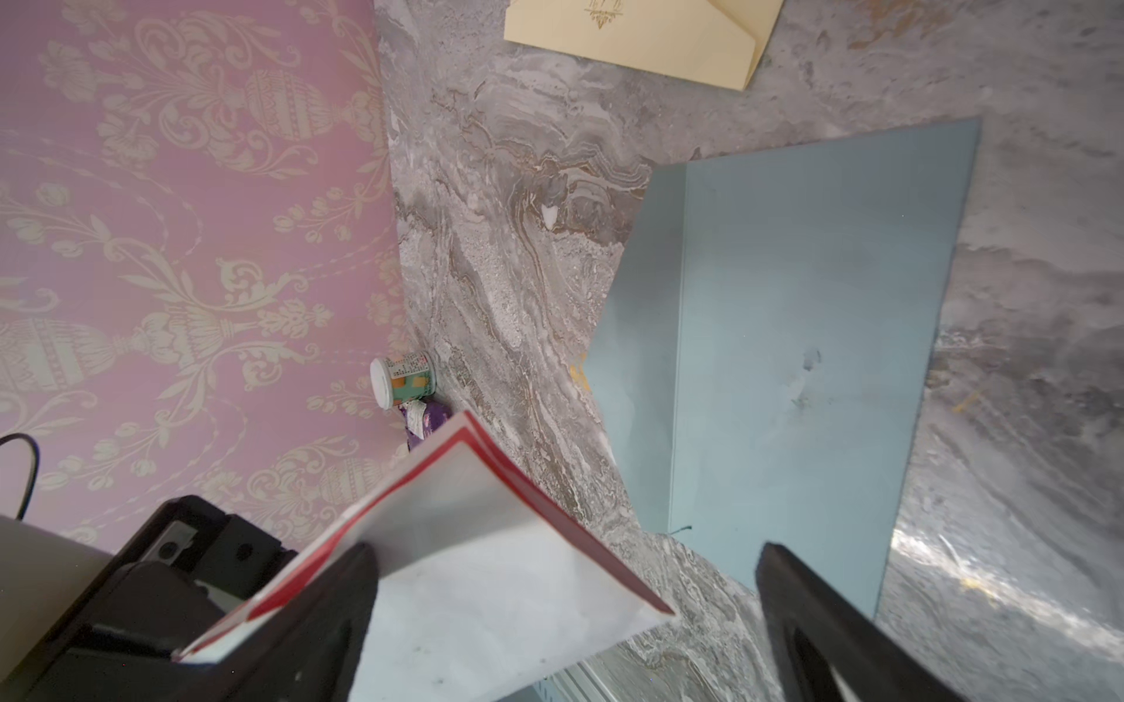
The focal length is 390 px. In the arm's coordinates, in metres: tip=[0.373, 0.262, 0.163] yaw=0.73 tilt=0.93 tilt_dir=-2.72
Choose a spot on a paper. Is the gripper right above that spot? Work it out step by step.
Paper: pixel (758, 357)
Where the gripper would land: (570, 565)
Gap right in the image ~ -0.029 m, ignoring height (the point only appears right of the landing spot because of the viewpoint)
Gap up in the image ~ 0.022 m
Image right, in the arm's axes = (cos(yaw), sin(yaw)) = (cos(0.73), sin(0.73)) = (0.745, 0.667)
Image up, in the arm's axes = (-sin(yaw), cos(yaw)) = (-0.667, 0.745)
Move = gap right * image right + gap up * image up = -0.029 * (0.745, 0.667) + 0.022 * (-0.667, 0.745) = (-0.036, -0.003) m
Target = tip + move = (0.373, 0.262) + (-0.036, -0.003) = (0.337, 0.259) m
Length of the move = sqrt((-0.036)**2 + (-0.003)**2) = 0.036 m
Lined up (within 0.02 m)? 0.036 >= 0.02, so no
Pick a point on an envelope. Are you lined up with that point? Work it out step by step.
Envelope: pixel (692, 40)
Where the gripper would land: (570, 565)
Gap right in the image ~ -0.074 m, ignoring height (the point only appears right of the landing spot because of the viewpoint)
Gap up in the image ~ 0.168 m
Image right, in the arm's axes = (cos(yaw), sin(yaw)) = (cos(0.73), sin(0.73)) = (0.745, 0.667)
Image up, in the arm's axes = (-sin(yaw), cos(yaw)) = (-0.667, 0.745)
Move = gap right * image right + gap up * image up = -0.074 * (0.745, 0.667) + 0.168 * (-0.667, 0.745) = (-0.167, 0.076) m
Target = tip + move = (0.373, 0.262) + (-0.167, 0.076) = (0.206, 0.338) m
Length of the move = sqrt((-0.167)**2 + 0.076**2) = 0.183 m
Lined up (within 0.02 m)? 0.183 >= 0.02, so no
